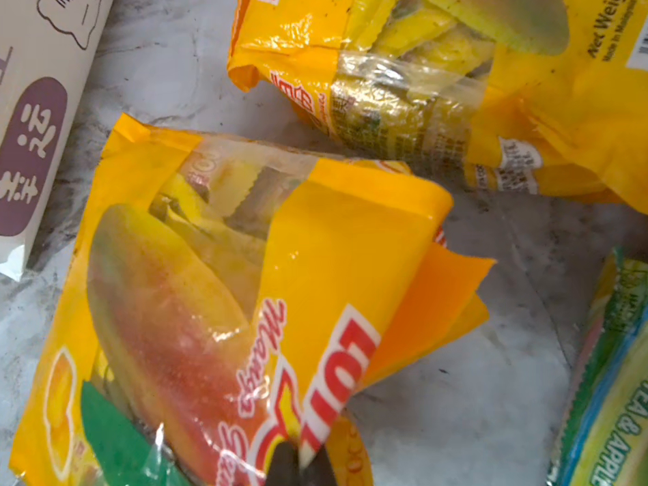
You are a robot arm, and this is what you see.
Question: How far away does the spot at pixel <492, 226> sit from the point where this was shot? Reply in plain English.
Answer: Its depth is about 7.6 inches.

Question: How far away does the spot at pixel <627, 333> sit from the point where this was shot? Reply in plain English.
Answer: Its depth is about 6.2 inches.

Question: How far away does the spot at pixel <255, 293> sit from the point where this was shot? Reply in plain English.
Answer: Its depth is about 3.7 inches.

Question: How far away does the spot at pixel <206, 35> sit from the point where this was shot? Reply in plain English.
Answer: Its depth is about 9.1 inches.

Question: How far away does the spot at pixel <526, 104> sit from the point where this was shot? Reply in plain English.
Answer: Its depth is about 5.8 inches.

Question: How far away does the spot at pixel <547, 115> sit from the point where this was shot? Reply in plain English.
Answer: Its depth is about 5.9 inches.

